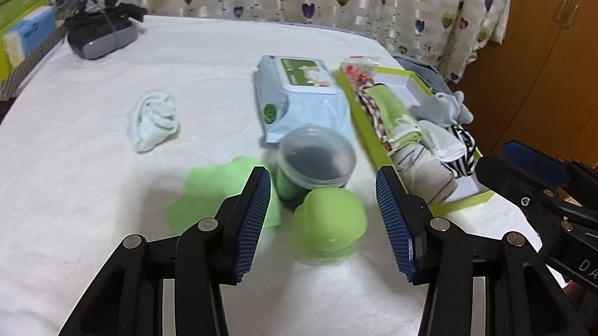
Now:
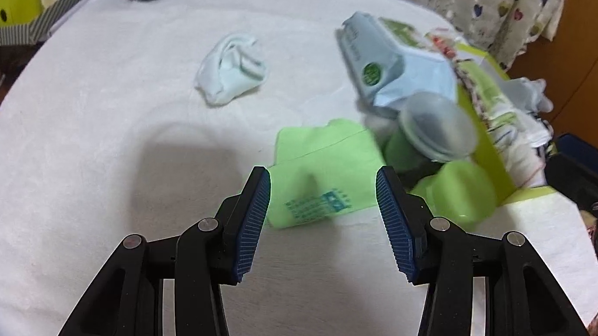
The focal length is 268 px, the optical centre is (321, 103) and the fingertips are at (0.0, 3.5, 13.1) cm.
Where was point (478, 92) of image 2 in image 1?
[380, 117]
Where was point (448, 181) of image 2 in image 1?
[318, 209]
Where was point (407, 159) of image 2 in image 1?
[288, 189]
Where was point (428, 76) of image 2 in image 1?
[317, 111]
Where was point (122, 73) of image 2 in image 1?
[75, 127]
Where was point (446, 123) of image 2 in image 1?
[322, 154]
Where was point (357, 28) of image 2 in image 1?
[262, 71]
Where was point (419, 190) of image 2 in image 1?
[296, 216]
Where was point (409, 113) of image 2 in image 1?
[284, 149]
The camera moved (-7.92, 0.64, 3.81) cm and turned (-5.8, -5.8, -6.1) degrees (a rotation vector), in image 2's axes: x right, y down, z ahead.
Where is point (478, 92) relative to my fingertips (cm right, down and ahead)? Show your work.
Match in image 1: (380, 117)
Lens distortion: too large to triangulate
Depth: about 27.7 cm
Right of the camera: about 18.4 cm
Down from the camera: about -1.2 cm
From the fingertips = (right, down, depth) - fingertips = (18.4, -1.2, 27.7) - (0.0, 3.5, 13.1) = (18.4, -4.7, 14.6) cm
Is that point where the fingertips would close? no
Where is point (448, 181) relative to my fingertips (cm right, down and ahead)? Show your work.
Match in image 1: (318, 209)
Lens distortion: too large to triangulate
Depth: about 15.4 cm
Right of the camera: about 8.2 cm
Down from the camera: about 5.1 cm
From the fingertips = (right, down, depth) - fingertips = (8.2, 5.1, 15.4) - (0.0, 3.5, 13.1) = (8.2, 1.6, 2.3) cm
Is that point where the fingertips would close? no
